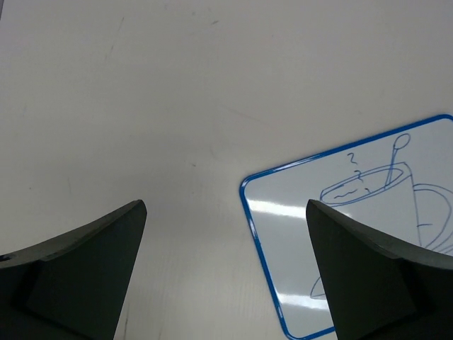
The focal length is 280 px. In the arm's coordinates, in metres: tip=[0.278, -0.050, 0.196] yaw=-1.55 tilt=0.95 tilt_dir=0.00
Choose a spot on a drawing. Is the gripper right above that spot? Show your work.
Drawing: at (387, 182)
Going straight down, the gripper lands at: (224, 197)
Offset right in the image ≈ 0.206 m
Offset up in the image ≈ 0.018 m
Image right, in the arm's axes = (cos(yaw), sin(yaw)) = (cos(-1.55), sin(-1.55)) = (0.021, -1.000)
Image up, in the arm's axes = (-sin(yaw), cos(yaw)) = (1.000, 0.021)
Move = offset right × image right + offset up × image up = 0.206 × (0.021, -1.000) + 0.018 × (1.000, 0.021) = (0.022, -0.206) m
Goal = tip + move = (0.278, -0.050) + (0.022, -0.206) = (0.300, -0.256) m
Length of the move = √(0.022² + (-0.206)²) = 0.207 m
Lined up (within 0.02 m)? 0.207 ≥ 0.02, so no
